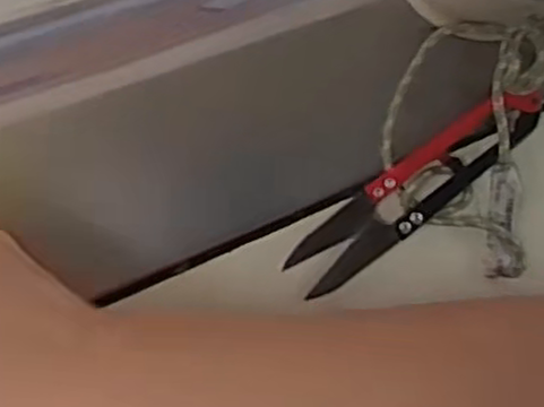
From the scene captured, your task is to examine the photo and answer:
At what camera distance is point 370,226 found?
29.1 centimetres

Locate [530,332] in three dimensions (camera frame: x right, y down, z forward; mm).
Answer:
(76, 38, 244)

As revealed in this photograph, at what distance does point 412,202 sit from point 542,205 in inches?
11.26

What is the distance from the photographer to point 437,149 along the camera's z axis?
0.965ft

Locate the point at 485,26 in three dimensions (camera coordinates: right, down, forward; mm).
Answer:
(76, -63, 292)

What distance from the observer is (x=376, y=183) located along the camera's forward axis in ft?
0.958

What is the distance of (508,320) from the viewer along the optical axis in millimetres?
250

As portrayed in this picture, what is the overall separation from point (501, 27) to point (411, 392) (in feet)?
0.425

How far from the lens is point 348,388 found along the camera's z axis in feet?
0.815

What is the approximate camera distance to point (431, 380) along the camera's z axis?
248 millimetres

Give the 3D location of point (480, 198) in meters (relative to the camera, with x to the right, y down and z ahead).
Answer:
(0.076, -0.002, 0.300)

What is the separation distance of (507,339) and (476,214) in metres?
0.064

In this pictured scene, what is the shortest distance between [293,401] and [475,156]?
4.52 inches

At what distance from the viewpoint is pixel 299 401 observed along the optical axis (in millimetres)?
244

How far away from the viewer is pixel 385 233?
29.1 cm

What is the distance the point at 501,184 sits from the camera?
296 mm
